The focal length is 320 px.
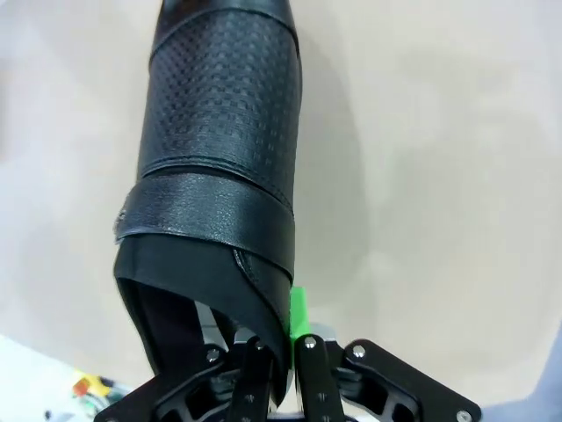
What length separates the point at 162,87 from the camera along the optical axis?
4.26 inches

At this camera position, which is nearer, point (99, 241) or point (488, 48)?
point (488, 48)

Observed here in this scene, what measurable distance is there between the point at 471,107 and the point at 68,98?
1.192 feet

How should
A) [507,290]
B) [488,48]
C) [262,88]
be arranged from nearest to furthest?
1. [262,88]
2. [488,48]
3. [507,290]

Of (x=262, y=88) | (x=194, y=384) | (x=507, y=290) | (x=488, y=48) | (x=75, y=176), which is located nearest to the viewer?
(x=194, y=384)

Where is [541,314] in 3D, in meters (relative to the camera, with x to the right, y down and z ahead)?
(0.241, 0.090, 0.213)

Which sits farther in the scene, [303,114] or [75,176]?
[75,176]

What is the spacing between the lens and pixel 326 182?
0.229 metres

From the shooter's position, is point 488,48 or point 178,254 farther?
point 488,48

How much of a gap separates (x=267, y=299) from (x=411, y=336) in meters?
0.212

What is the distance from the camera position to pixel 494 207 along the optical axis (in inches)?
7.91

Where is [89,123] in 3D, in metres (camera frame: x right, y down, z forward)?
(-0.190, -0.092, 0.265)

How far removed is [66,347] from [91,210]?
1.011 ft

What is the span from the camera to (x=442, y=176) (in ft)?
0.674

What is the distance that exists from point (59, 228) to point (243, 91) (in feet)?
1.131

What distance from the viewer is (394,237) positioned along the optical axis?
0.229 meters

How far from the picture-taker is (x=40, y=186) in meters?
0.313

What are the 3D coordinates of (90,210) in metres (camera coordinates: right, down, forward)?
(-0.204, -0.007, 0.299)

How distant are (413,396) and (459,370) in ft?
0.807

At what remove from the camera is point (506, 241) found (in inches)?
8.09

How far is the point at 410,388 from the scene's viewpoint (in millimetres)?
78

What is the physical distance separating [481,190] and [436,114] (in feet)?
0.212

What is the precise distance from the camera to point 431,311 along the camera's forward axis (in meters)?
0.241
